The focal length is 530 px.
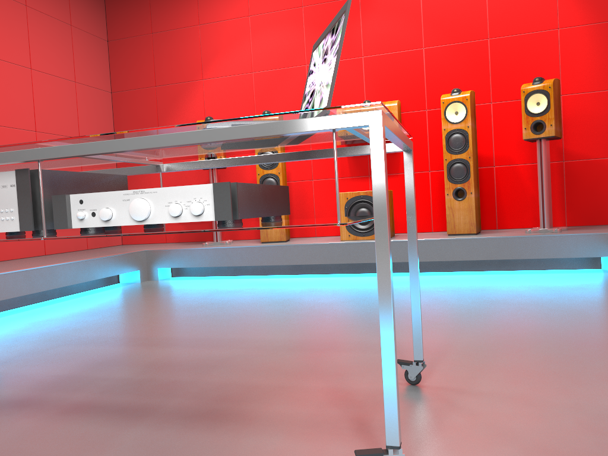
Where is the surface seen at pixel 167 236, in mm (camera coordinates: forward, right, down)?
(5069, -1318, 83)

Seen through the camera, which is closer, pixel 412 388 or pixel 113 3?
pixel 412 388

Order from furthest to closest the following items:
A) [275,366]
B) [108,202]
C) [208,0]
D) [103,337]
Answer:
1. [208,0]
2. [103,337]
3. [275,366]
4. [108,202]

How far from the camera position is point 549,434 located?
3.67 feet

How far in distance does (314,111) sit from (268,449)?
2.34 ft

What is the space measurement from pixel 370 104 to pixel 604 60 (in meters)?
3.79

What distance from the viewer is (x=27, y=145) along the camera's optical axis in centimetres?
116

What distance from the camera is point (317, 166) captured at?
459 cm

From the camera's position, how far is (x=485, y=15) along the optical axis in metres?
4.12

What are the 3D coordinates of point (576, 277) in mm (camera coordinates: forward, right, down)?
(3158, 1633, 297)

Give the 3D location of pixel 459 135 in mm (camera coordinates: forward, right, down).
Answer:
(3721, 1102, -657)

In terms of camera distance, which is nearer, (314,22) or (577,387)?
(577,387)

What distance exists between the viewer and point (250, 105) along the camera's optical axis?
4.75 m

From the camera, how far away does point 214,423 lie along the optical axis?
128cm

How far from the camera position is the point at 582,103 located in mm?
3959

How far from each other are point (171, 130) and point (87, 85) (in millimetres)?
4289

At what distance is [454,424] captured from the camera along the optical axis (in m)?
1.20

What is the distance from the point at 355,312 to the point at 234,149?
50.7 inches

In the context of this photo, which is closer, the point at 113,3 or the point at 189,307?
the point at 189,307

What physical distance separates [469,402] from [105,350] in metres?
1.41

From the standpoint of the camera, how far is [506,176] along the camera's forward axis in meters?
4.14

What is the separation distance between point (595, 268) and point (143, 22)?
4389 millimetres

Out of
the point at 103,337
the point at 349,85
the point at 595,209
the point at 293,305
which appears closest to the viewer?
the point at 103,337
